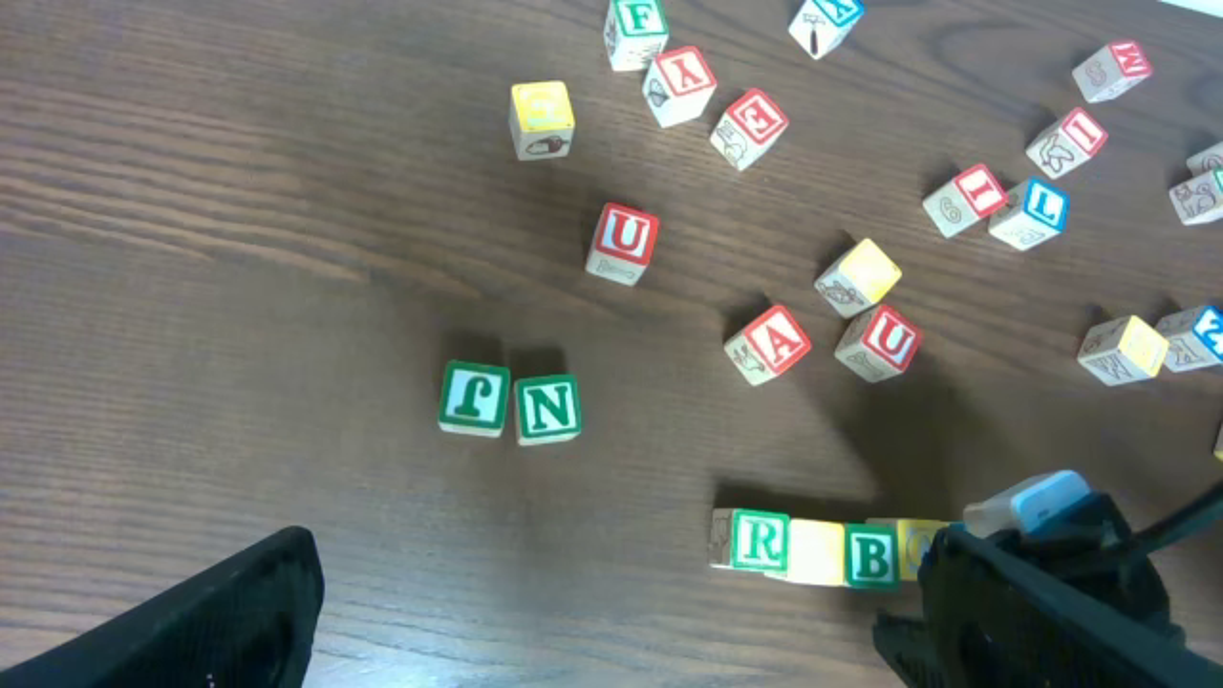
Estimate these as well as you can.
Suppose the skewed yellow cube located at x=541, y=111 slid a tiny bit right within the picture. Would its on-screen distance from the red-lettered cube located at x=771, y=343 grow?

No

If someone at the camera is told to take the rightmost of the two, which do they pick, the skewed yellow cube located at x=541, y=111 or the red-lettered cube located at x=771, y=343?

The red-lettered cube

